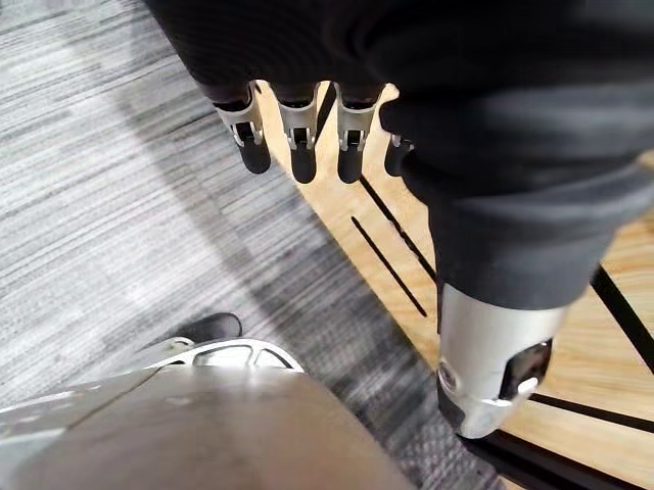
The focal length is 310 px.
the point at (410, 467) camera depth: 61.0 cm
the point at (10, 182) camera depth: 51.7 cm
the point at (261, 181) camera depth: 64.2 cm
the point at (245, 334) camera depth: 57.3 cm
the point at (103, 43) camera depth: 61.3 cm
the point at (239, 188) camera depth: 62.7 cm
